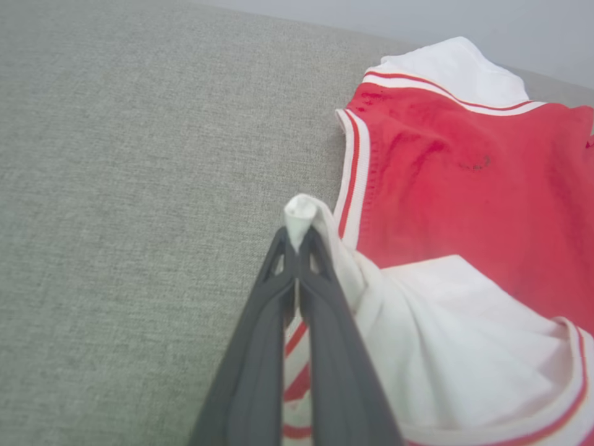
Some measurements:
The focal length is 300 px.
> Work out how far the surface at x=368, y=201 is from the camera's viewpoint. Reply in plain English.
Approximately 0.167 m.
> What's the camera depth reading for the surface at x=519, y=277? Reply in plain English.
Estimated at 0.161 m.
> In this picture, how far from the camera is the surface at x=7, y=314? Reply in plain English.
Close to 0.125 m.
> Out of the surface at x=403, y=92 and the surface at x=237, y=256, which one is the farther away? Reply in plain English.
The surface at x=403, y=92, I'd say.
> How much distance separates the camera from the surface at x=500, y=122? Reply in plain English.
Roughly 0.220 m from the viewpoint.
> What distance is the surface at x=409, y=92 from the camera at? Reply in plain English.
0.215 m or so.
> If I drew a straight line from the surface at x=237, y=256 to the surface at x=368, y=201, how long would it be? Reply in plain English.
About 0.076 m.
